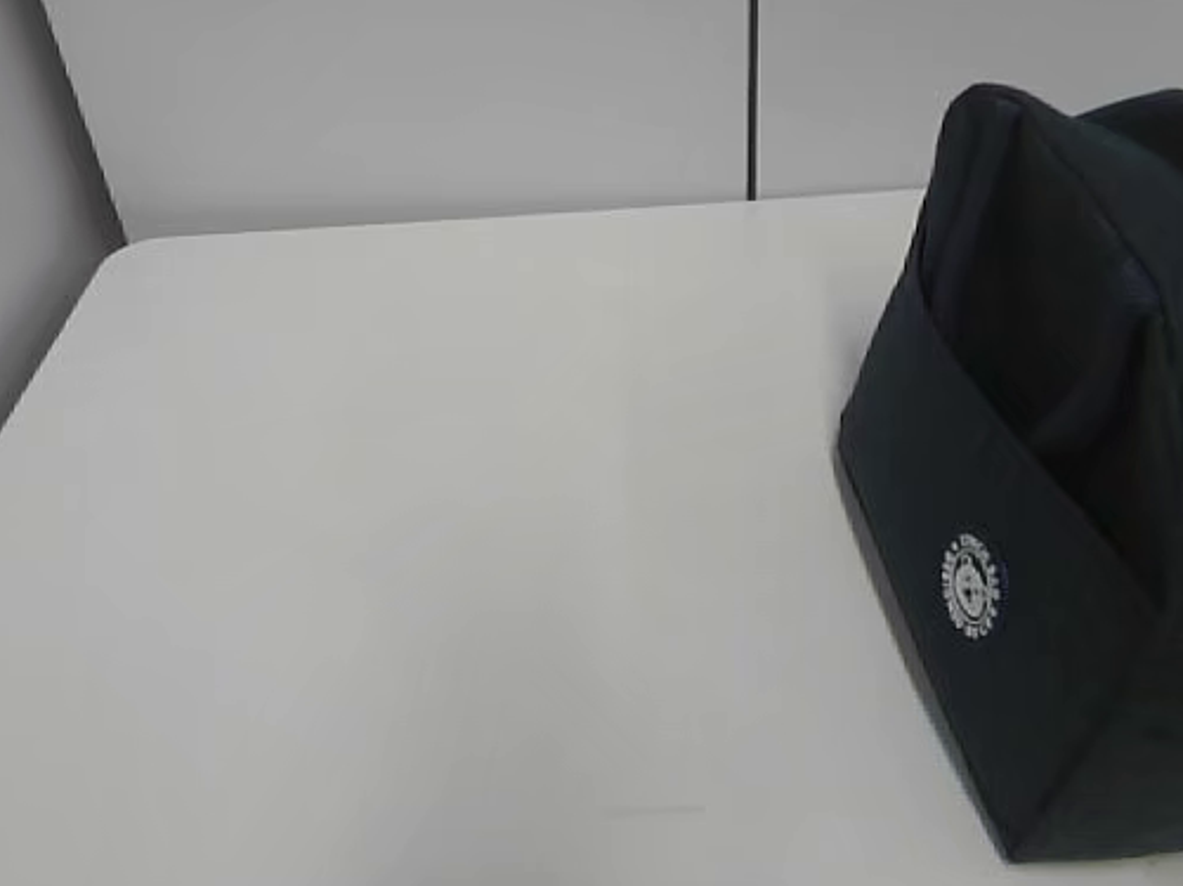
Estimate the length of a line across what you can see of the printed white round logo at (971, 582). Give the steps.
Physical size ≈ 3.4 cm
Edge pixels: (971, 535), (971, 639)
Size in the image = 639 − 535 = 104 px
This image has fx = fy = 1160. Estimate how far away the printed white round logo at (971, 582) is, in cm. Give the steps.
Distance from the camera = focal length × physical size / size in the image = 1160 × 3.4 / 104 = 37.9 cm
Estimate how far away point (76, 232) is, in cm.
69.0
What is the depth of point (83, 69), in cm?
64.2
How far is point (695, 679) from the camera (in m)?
0.425
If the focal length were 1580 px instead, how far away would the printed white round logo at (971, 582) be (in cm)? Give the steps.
Distance from the camera = focal length × physical size / size in the image = 1580 × 3.4 / 104 = 51.7 cm
